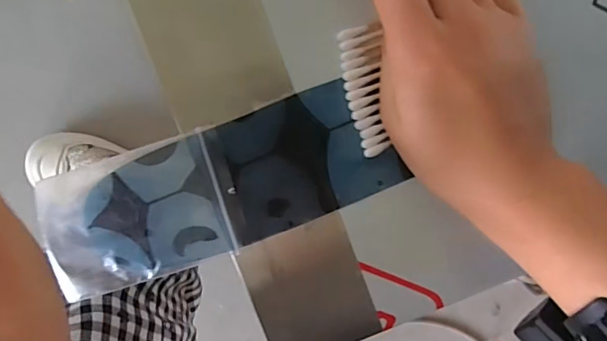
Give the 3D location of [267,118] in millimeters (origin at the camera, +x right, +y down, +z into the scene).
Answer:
(-18, -26, 236)

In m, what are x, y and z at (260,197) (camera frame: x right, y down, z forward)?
(-0.021, 0.013, 0.238)

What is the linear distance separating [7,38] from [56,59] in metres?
0.06

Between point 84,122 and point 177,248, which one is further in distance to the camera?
point 84,122

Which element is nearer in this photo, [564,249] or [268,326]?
[564,249]

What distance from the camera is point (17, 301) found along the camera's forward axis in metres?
0.15

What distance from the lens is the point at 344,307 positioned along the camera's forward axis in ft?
0.83

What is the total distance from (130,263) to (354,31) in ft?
0.53

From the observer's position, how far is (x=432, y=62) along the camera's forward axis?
0.20 m

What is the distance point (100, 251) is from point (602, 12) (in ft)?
0.93

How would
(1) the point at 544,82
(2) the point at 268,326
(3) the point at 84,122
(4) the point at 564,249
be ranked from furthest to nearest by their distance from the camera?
(3) the point at 84,122, (2) the point at 268,326, (1) the point at 544,82, (4) the point at 564,249

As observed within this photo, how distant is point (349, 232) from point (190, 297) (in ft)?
0.88

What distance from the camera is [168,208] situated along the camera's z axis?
235 millimetres

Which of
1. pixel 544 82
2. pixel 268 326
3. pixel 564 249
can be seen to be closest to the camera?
pixel 564 249

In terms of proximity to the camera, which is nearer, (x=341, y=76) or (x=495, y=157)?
(x=495, y=157)

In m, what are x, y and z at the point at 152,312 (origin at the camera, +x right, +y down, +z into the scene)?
(-0.117, 0.110, 0.367)

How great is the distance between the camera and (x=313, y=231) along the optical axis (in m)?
0.24

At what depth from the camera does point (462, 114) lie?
198mm

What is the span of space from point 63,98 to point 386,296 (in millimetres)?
560

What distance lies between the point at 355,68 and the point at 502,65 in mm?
67

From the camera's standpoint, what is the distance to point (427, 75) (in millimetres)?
197

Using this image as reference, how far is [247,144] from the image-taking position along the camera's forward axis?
0.770 ft

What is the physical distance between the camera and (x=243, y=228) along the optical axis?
0.24m
